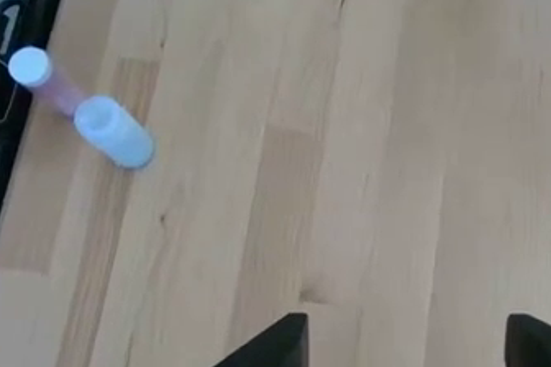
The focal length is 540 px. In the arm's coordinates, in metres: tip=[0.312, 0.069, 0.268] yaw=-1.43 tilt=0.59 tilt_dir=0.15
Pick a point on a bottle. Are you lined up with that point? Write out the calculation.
Bottle: at (113, 129)
Going straight down, the gripper lands at: (371, 364)
Offset right in the image: about -0.173 m
Offset up in the image: about 0.151 m
Image right, in the arm's axes = (cos(yaw), sin(yaw)) = (cos(-1.43), sin(-1.43)) = (0.140, -0.990)
Image up, in the arm's axes = (-sin(yaw), cos(yaw)) = (0.990, 0.140)
Move = offset right * image right + offset up * image up = -0.173 * (0.140, -0.990) + 0.151 * (0.990, 0.140) = (0.125, 0.192) m
Target = tip + move = (0.312, 0.069) + (0.125, 0.192) = (0.437, 0.261) m
Distance to move = sqrt(0.125^2 + 0.192^2) = 0.229 m
Lined up (within 0.02 m)? 0.229 >= 0.02, so no
